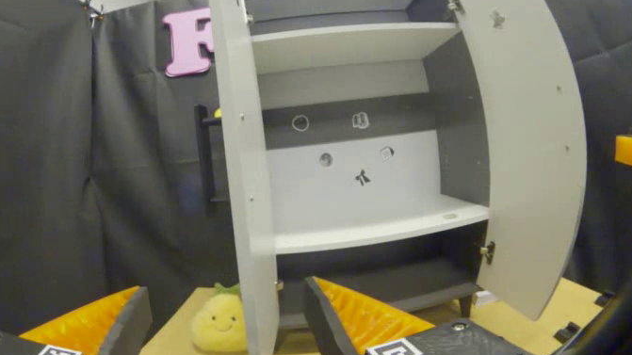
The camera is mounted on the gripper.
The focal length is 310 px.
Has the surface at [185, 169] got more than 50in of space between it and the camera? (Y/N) N.
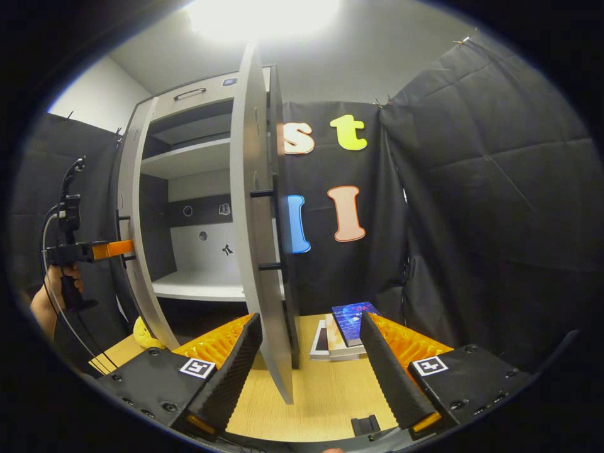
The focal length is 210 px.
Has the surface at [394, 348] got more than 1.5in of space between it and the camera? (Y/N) Y.
